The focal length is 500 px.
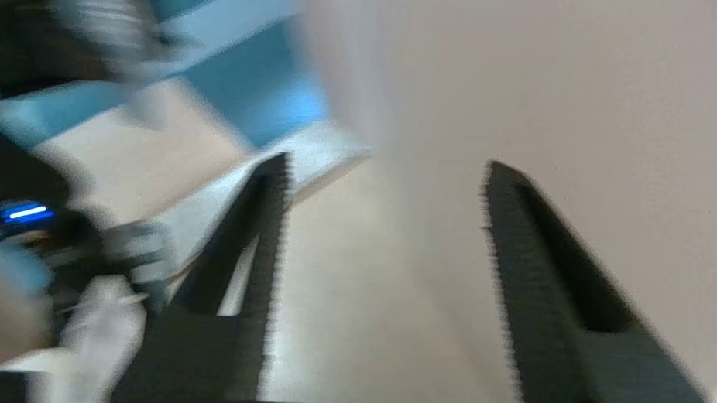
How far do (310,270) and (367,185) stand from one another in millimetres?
248

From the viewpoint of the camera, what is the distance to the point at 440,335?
102.6cm

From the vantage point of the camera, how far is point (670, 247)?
1.020ft

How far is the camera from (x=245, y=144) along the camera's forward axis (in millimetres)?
1501

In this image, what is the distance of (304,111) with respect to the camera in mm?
1554

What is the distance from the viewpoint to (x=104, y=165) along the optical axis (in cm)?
162.8

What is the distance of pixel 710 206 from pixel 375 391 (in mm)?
820

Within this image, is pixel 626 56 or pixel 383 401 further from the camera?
pixel 383 401

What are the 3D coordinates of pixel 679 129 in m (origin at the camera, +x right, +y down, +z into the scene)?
(0.164, -0.037, 0.260)

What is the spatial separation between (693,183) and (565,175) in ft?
0.378

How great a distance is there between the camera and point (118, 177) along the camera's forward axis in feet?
5.122

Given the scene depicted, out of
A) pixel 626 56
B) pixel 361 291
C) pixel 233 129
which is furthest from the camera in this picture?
pixel 233 129

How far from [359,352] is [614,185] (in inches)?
31.43

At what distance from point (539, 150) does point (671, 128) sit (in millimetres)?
139

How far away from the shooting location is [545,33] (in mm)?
333

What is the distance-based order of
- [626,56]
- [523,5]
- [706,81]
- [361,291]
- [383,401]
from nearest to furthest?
[706,81], [626,56], [523,5], [383,401], [361,291]

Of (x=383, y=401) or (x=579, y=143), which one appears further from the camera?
(x=383, y=401)

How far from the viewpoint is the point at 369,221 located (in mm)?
1250

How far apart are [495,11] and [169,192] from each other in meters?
1.255

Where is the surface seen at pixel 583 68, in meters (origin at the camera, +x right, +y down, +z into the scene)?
(0.138, -0.082, 0.311)

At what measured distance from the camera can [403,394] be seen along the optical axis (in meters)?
0.969

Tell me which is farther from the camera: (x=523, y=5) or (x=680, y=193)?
(x=523, y=5)

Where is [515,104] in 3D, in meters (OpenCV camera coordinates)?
(0.127, -0.079, 0.410)
